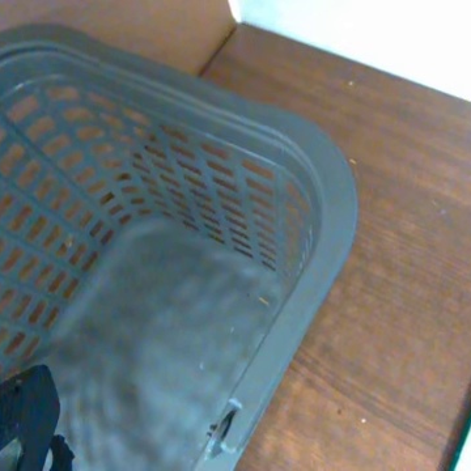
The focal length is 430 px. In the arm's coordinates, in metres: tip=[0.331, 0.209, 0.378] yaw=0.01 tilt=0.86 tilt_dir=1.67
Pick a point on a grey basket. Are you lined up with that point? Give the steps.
Grey basket: at (322, 224)
Going straight down, the gripper lands at: (307, 411)
Error right in the picture ≈ 0.017 m
Error up in the picture ≈ 0.084 m
Picture right, in the arm's axes = (cos(yaw), sin(yaw)) = (cos(0.01), sin(0.01)) = (1.000, 0.010)
Picture up, in the arm's axes = (-sin(yaw), cos(yaw)) = (-0.010, 1.000)
Move = error right × picture right + error up × picture up = 0.017 × (1.000, 0.010) + 0.084 × (-0.010, 1.000) = (0.016, 0.084) m
Goal = tip + move = (0.331, 0.209) + (0.016, 0.084) = (0.347, 0.293) m
Length of the move = √(0.016² + 0.084²) = 0.086 m
Lined up (within 0.02 m)? 0.086 ≥ 0.02, so no
